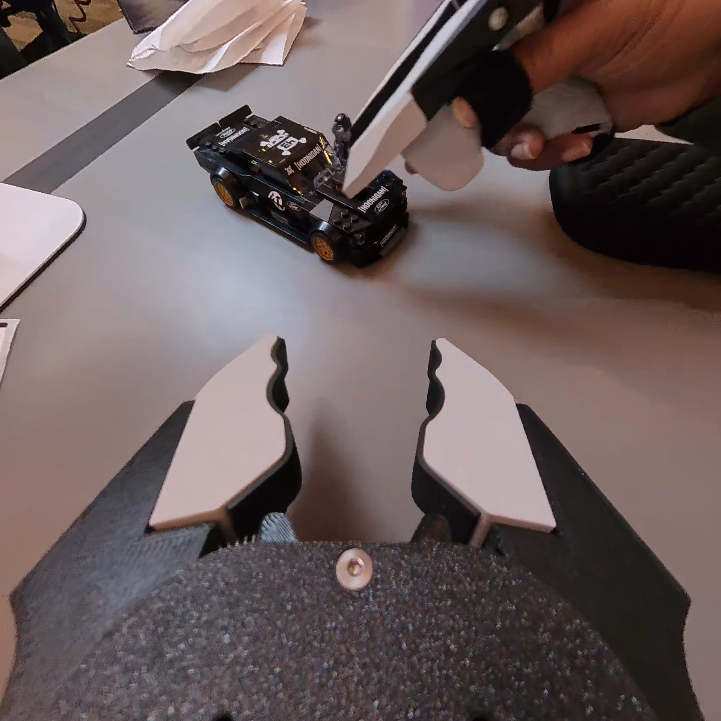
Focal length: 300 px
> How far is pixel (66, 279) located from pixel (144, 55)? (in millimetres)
291
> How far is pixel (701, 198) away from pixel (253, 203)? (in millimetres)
327
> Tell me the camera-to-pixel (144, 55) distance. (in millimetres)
319
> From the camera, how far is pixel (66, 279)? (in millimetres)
208
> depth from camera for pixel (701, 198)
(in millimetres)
218
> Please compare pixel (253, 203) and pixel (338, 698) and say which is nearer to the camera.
pixel (338, 698)
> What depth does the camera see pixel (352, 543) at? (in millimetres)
141
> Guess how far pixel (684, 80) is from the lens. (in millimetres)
143
